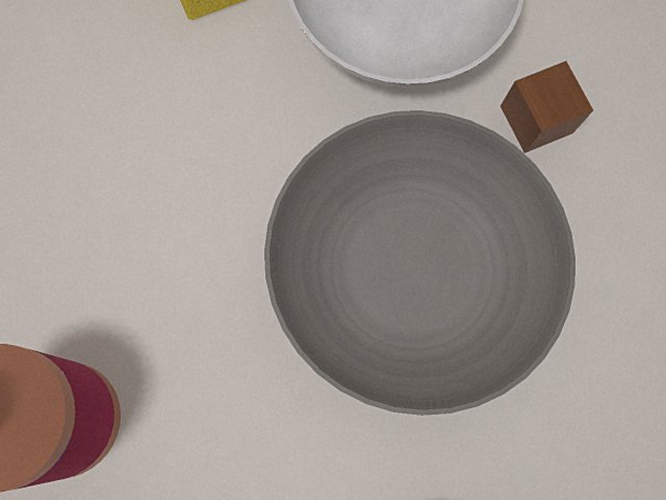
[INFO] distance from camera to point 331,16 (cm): 50.4
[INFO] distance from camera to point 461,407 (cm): 41.2
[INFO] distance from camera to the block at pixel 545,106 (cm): 46.1
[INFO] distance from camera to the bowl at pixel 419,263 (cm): 46.9
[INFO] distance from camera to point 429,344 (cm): 45.6
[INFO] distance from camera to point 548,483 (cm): 44.3
